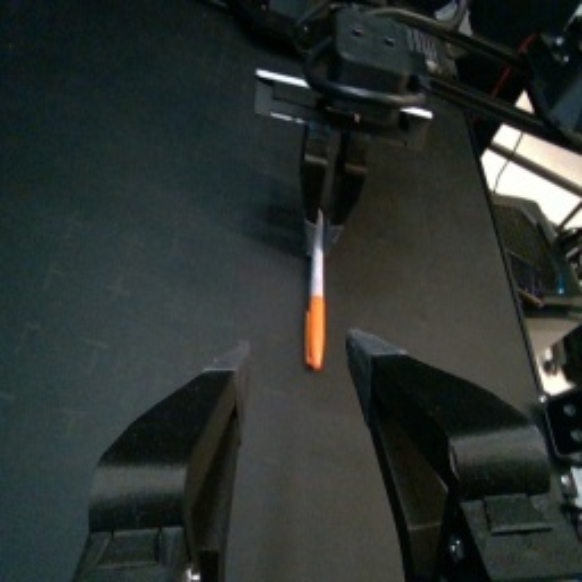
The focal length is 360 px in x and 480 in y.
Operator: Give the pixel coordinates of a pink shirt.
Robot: No pink shirt in view, so I can't say.
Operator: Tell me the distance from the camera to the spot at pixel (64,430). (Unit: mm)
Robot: Estimated at 255 millimetres.
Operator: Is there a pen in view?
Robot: yes
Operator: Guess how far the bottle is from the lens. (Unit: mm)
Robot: The camera can't see the bottle from here.
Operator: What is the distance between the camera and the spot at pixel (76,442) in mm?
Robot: The spot at pixel (76,442) sits about 254 millimetres away.
